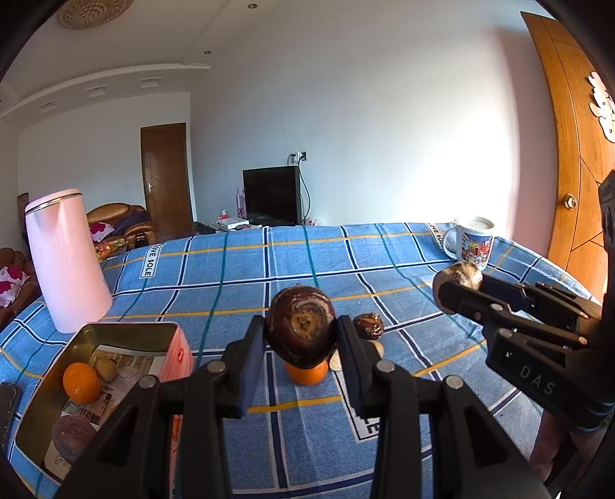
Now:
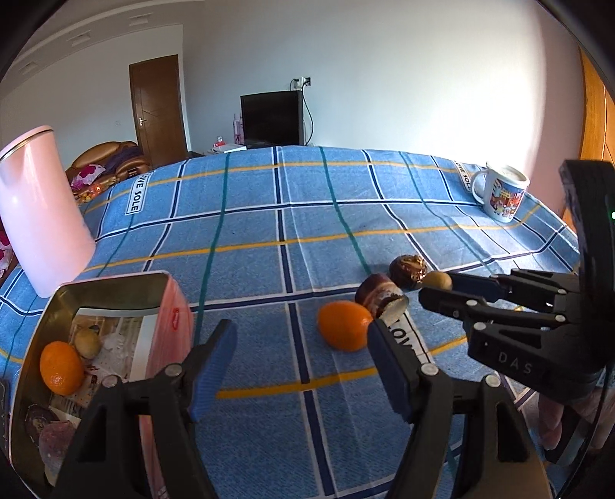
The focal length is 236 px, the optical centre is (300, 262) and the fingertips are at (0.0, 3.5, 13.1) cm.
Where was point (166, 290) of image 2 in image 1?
[174, 336]
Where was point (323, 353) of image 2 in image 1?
[288, 386]
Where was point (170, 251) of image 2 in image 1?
[178, 312]
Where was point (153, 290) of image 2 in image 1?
[163, 338]
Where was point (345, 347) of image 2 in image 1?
[306, 382]
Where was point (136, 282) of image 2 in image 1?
[150, 329]
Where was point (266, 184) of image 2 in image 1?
[257, 260]
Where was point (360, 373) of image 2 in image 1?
[316, 401]
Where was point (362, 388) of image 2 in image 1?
[316, 411]
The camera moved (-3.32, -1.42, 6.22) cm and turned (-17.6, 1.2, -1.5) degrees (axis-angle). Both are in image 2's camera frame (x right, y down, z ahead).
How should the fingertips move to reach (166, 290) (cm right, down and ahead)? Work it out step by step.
Same point in image 1: (174, 336)
Lens distortion: too large to triangulate
Depth by eye ≈ 13.7 cm
Right of the camera ≈ -8.9 cm
Down from the camera ≈ 1.9 cm
Offset = (right, down, depth) - fingertips = (-8.9, 1.9, 13.7) - (0.0, 3.5, 13.1) = (-8.9, -1.6, 0.6) cm
Between the fingers? no
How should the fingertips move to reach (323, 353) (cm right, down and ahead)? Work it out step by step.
Same point in image 1: (288, 386)
Lens distortion: too large to triangulate
Depth by eye ≈ 15.6 cm
Right of the camera ≈ 1.6 cm
Down from the camera ≈ 6.4 cm
Offset = (right, down, depth) - fingertips = (1.6, 6.4, 15.6) - (0.0, 3.5, 13.1) = (1.6, 2.9, 2.5) cm
Between the fingers? no
